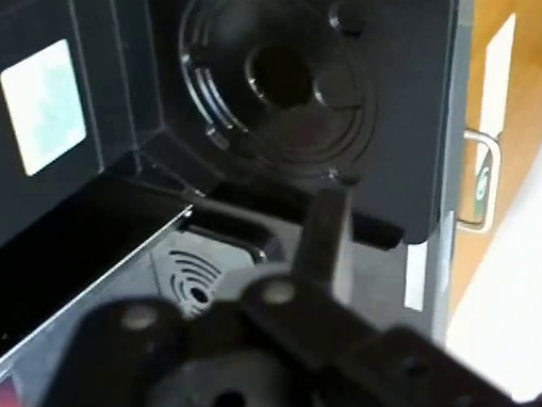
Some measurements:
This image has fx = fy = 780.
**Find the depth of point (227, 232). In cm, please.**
about 66.4 cm

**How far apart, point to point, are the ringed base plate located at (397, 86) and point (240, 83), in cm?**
about 12.6 cm

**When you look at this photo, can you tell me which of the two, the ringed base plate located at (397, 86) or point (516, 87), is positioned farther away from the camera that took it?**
point (516, 87)

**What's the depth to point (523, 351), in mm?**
about 856 mm

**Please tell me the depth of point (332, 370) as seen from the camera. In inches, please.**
about 3.7 in

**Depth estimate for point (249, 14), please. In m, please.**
about 0.523 m

